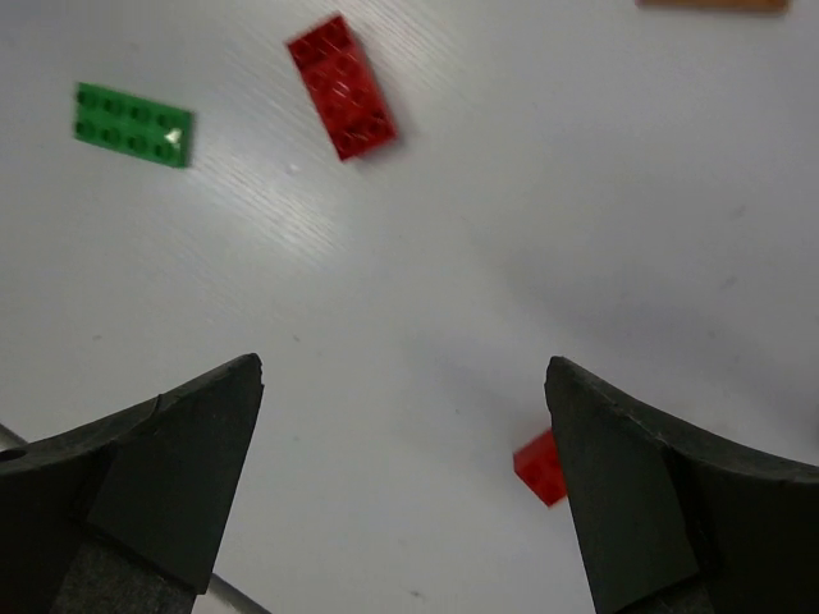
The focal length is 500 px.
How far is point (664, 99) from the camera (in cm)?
24.3
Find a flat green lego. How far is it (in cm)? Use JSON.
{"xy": [133, 124], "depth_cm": 27.5}
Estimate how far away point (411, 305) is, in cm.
28.8
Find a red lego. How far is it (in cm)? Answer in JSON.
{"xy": [341, 86], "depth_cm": 24.5}
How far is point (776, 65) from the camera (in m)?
0.233
